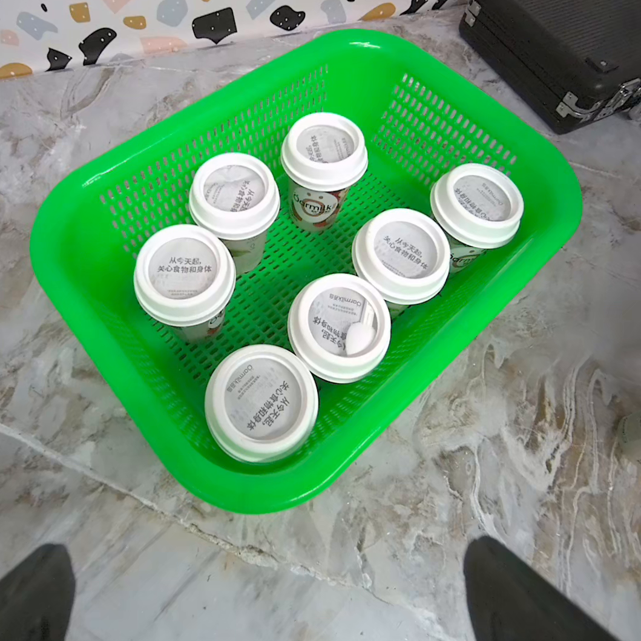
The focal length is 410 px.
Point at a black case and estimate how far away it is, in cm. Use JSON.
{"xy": [602, 31], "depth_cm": 45.8}
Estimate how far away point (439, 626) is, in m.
0.279
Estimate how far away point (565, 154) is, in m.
0.467
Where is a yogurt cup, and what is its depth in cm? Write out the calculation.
Position in the image: (183, 278)
Edge pixels: (142, 247), (226, 306)
Span in the image = √((226 - 142)² + (306 - 247)²) = 103 px
Real span ≈ 7.1 cm
Depth = focal length × real span / span in the image = 410 × 7.1 / 103 = 28.3 cm
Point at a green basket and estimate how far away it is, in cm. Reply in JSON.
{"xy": [433, 124], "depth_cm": 38.4}
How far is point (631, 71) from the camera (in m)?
0.433
